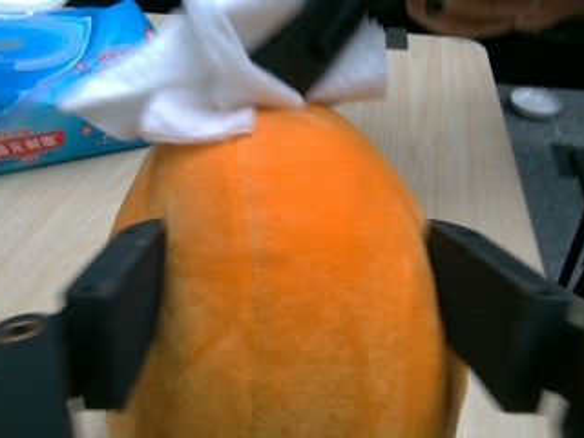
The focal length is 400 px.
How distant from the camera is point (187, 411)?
69mm

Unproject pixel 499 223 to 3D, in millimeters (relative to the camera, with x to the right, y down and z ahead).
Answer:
(121, 3, 242)

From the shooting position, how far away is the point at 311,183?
3.19 inches

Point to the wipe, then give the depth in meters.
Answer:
[192, 83], 0.103 meters

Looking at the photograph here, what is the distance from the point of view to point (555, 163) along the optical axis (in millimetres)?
1367

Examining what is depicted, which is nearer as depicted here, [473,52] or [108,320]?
[108,320]

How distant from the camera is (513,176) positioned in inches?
10.71

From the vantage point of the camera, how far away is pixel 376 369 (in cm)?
6.9

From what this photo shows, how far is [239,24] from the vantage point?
0.10m

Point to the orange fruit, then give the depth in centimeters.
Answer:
(281,274), 7.2 centimeters

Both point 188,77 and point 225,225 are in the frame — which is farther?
point 188,77

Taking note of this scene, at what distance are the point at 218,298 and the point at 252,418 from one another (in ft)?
0.07

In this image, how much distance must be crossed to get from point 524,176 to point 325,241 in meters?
1.45

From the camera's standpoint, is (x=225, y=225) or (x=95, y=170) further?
(x=95, y=170)

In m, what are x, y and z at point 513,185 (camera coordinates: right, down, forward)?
(0.141, -0.022, 0.265)

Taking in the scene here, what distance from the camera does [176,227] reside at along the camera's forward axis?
8.3 cm

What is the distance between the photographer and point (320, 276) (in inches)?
2.86

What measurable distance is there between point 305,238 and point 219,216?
0.058 ft

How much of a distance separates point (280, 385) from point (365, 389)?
0.01 m
